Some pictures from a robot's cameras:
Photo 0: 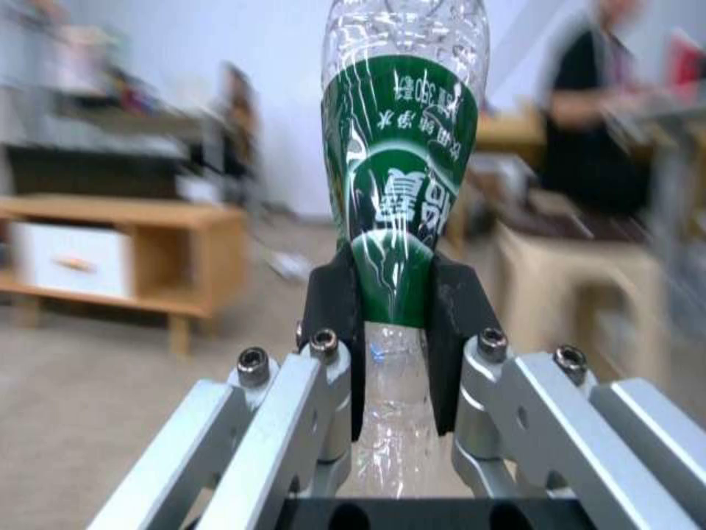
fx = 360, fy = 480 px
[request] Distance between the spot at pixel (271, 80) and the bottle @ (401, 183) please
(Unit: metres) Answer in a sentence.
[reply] In the real scene, the spot at pixel (271, 80) and the bottle @ (401, 183) are separated by 4.20 metres, point to point.
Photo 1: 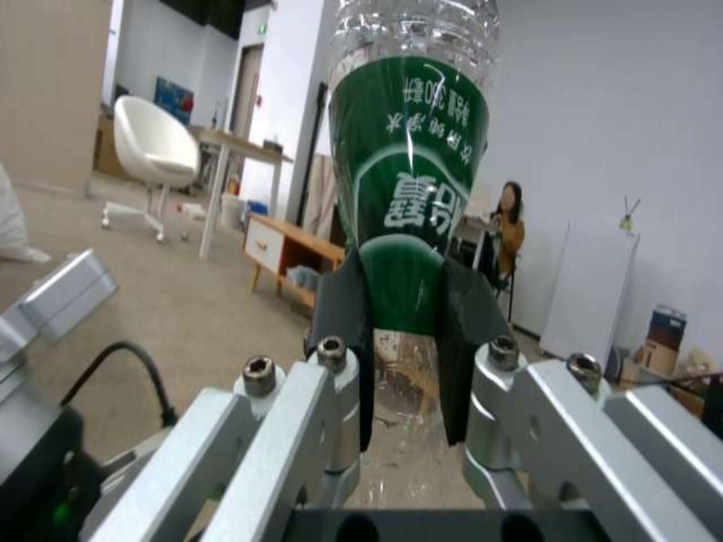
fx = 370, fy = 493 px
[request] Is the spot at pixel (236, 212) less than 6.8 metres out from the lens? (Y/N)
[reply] Y
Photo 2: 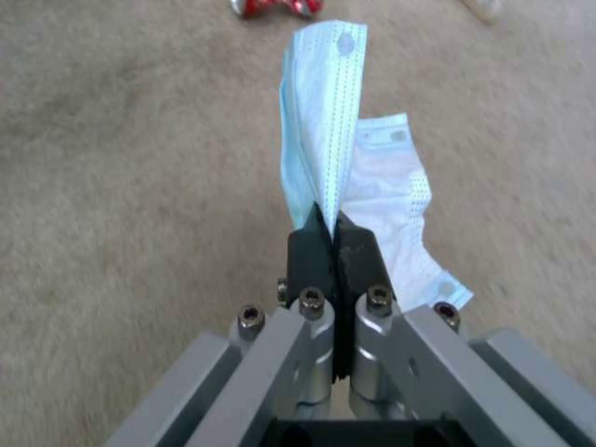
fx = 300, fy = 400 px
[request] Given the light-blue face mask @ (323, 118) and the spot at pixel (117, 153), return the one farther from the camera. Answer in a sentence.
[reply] Of the two, the light-blue face mask @ (323, 118) and the spot at pixel (117, 153), the farther is the spot at pixel (117, 153).
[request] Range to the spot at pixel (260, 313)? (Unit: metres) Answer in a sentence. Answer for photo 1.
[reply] The camera depth at the spot at pixel (260, 313) is 2.02 metres.
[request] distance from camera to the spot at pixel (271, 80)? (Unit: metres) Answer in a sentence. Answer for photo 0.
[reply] The spot at pixel (271, 80) appears at a camera distance of 3.92 metres.
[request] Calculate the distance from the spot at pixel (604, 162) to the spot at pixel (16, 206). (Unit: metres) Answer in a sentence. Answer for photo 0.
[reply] In the real scene, the spot at pixel (604, 162) and the spot at pixel (16, 206) are separated by 2.38 metres, point to point.
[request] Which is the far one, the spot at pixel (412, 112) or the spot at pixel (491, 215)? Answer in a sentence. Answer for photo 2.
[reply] Of the spot at pixel (412, 112) and the spot at pixel (491, 215), the more distant from the viewpoint is the spot at pixel (412, 112).
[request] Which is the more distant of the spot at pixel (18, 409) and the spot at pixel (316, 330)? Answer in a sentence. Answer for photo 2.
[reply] For the spot at pixel (18, 409) versus the spot at pixel (316, 330), the deeper object is the spot at pixel (18, 409).
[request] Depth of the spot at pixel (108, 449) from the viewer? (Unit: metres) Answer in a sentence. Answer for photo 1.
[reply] The spot at pixel (108, 449) lies at roughly 0.85 metres from the camera.
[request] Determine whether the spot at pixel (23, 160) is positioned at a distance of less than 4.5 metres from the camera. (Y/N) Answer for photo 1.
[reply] Y
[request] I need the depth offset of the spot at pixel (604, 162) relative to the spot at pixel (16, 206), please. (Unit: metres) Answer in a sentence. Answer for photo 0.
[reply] With the spot at pixel (16, 206) set to zero depth, the spot at pixel (604, 162) sits at 0.32 metres.
